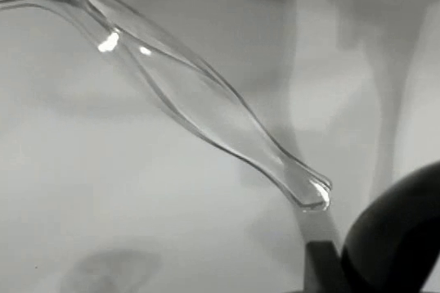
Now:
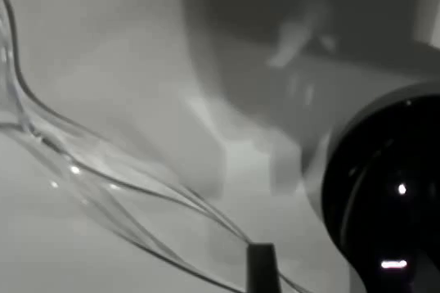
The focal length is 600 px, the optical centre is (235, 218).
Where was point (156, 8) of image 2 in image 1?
out of view
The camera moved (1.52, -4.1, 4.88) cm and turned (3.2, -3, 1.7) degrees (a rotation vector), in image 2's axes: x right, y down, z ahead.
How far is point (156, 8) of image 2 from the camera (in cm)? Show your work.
In image 1: out of view, so can't triangulate
Depth ≈ 17.2 cm
